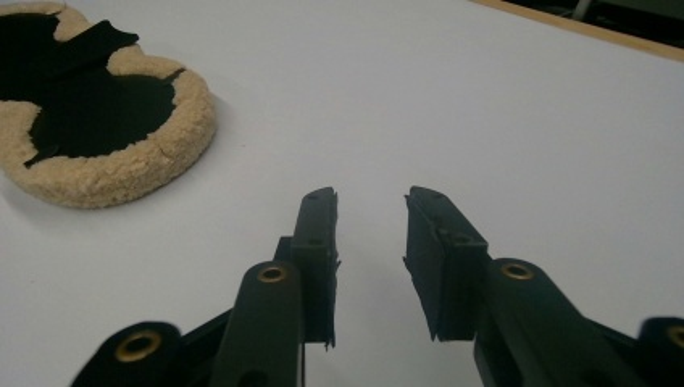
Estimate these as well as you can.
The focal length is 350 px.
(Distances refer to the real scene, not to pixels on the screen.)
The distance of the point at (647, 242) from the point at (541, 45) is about 232 mm.
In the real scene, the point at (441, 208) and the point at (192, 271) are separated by 150 mm, point to point.
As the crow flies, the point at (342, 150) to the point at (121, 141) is 144 mm.
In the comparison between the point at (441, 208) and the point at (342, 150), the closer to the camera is the point at (441, 208).
